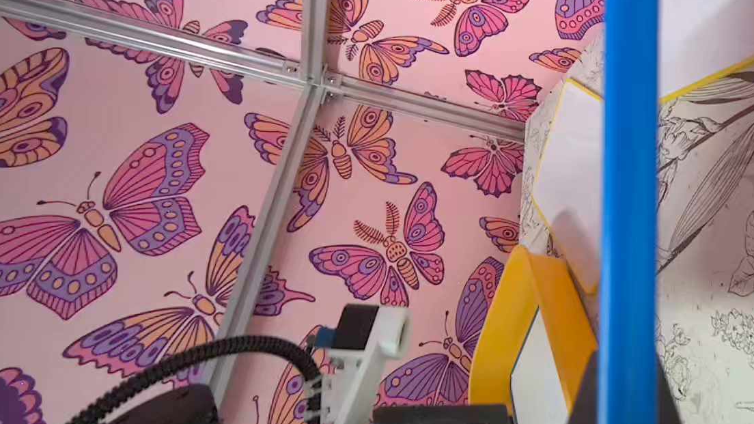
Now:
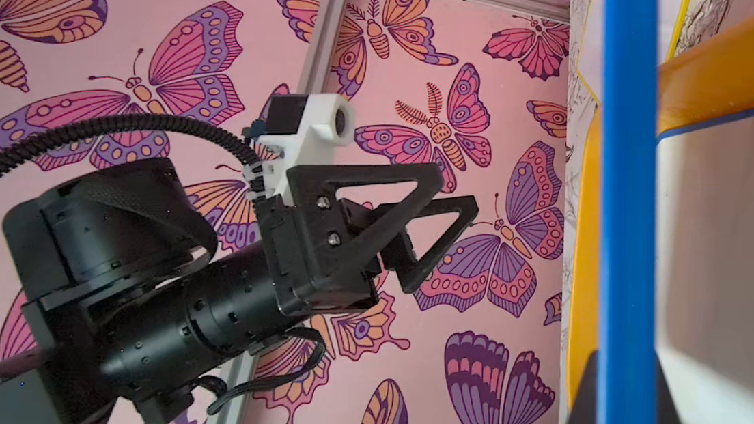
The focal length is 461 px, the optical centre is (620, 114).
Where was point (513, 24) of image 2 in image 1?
[470, 143]
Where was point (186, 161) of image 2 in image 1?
[133, 288]
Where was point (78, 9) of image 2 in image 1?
[35, 132]
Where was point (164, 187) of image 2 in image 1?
moved
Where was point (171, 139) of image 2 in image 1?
[120, 266]
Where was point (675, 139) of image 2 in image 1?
hidden
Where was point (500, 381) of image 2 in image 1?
out of view
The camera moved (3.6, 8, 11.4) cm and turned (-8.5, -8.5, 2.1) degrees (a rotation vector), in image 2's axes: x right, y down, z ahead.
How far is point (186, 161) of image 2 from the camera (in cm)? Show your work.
Same point in image 1: (133, 288)
Lens distortion: small, but non-square pixels can throw off triangulation
Depth ≈ 61.4 cm
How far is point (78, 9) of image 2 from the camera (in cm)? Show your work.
Same point in image 1: (35, 132)
Lens distortion: small
Without the rotation = (35, 132) rotated by (8.5, 8.5, -2.1) degrees = (185, 83)
Shift in x = 185 - 78 = 107 px
Pixels from centre = 185 - 620 = -435 px
Depth = (focal length * move right - pixels from centre * move ahead) / shift = (461 * 3.6 - (-435) * 11.4) / 107 = (1659.6 - (-4959)) / 107 = 6618.6 / 107 = 61.9 cm
